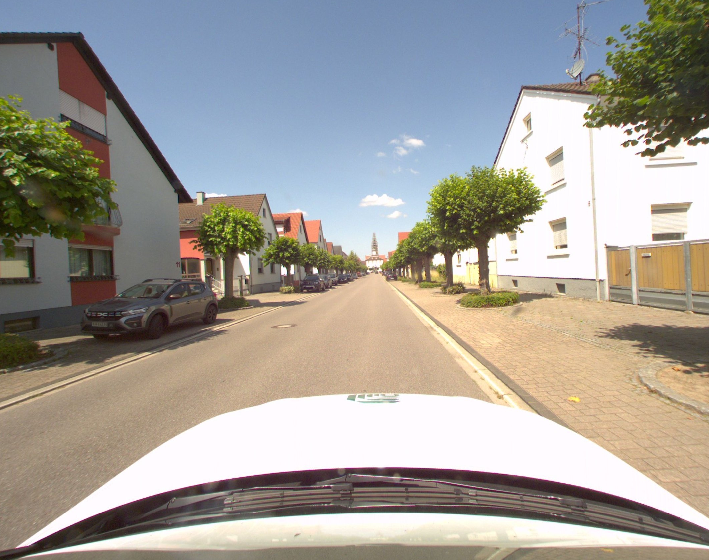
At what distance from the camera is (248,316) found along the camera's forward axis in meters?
13.1

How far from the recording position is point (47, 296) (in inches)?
432

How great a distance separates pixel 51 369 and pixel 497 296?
11495 millimetres

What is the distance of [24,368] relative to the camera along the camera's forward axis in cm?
617

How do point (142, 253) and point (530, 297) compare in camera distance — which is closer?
point (530, 297)

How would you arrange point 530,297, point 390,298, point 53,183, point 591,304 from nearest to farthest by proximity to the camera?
point 53,183
point 591,304
point 530,297
point 390,298

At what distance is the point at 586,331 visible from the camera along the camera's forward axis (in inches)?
250

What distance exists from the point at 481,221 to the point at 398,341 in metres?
5.77

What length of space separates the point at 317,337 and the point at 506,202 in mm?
7363

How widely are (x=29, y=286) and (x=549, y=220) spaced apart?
1863 centimetres

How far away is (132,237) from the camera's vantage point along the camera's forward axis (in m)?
14.7

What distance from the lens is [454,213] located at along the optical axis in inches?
441

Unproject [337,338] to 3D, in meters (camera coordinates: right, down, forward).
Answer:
(-0.37, 1.35, 7.57)

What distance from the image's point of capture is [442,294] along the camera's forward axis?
1829 centimetres

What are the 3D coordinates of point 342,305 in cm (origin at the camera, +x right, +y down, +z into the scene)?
(-50, 115, 1512)

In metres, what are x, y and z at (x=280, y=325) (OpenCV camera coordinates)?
(-2.25, 1.37, 10.07)

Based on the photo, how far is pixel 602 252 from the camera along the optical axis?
33.3 feet

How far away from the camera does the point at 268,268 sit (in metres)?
32.2

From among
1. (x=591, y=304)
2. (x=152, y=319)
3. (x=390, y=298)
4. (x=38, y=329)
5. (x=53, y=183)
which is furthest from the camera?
(x=390, y=298)

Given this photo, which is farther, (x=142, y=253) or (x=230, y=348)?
(x=142, y=253)

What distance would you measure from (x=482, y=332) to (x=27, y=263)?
13801 millimetres

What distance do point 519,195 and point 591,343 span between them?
22.2ft

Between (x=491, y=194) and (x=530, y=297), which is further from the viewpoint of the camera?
(x=530, y=297)
